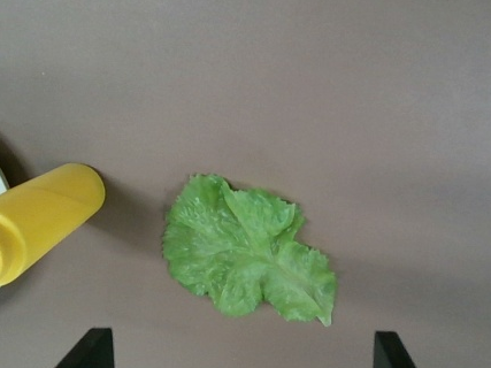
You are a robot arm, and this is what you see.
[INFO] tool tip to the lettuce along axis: 20.7 centimetres.
